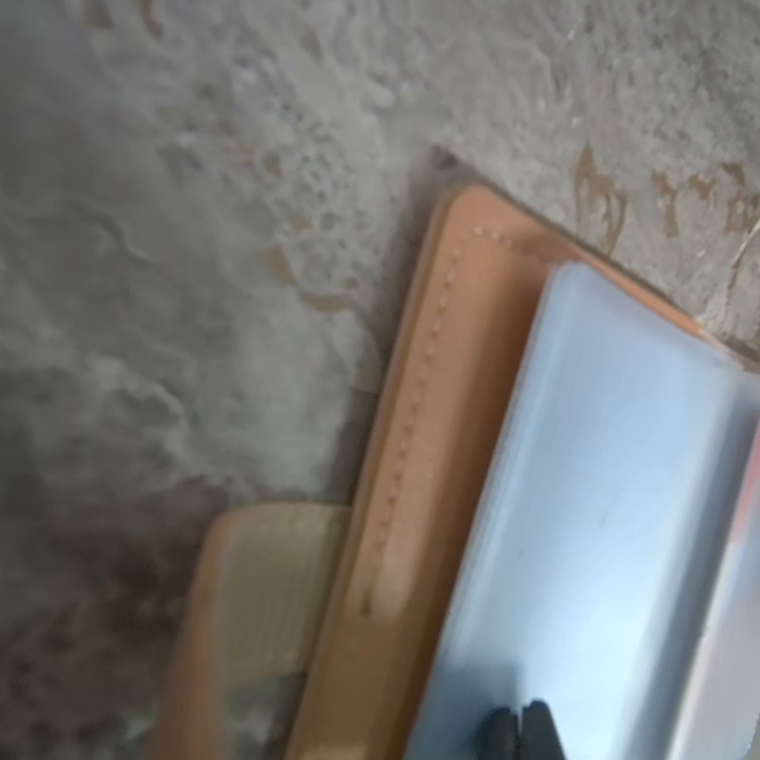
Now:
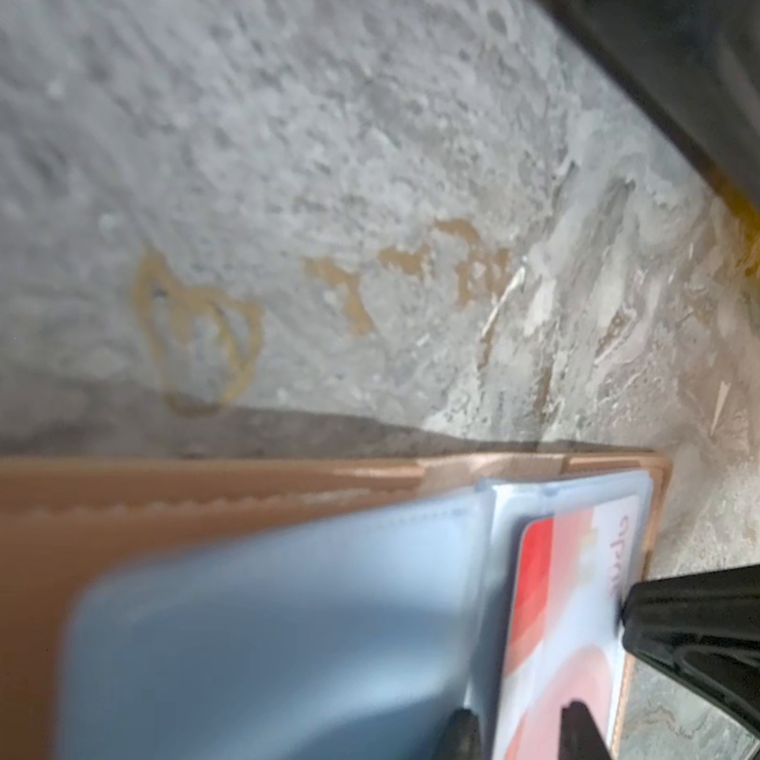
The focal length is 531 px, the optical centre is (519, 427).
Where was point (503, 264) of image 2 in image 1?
[754, 207]
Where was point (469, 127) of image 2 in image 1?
[751, 94]
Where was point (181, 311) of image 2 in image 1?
[592, 191]
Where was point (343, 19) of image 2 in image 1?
[699, 7]
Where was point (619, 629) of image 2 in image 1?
out of view
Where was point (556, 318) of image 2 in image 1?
out of view
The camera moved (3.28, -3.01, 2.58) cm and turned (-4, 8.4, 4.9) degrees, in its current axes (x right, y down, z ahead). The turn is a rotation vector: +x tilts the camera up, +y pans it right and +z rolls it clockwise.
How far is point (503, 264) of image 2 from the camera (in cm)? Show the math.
In image 1: (754, 207)
Lens distortion: small, but non-square pixels can throw off triangulation
Depth by eye ≈ 9.3 cm
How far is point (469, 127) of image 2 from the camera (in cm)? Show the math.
In image 1: (751, 94)
Lens distortion: small, but non-square pixels can throw off triangulation
Depth by eye ≈ 8.1 cm
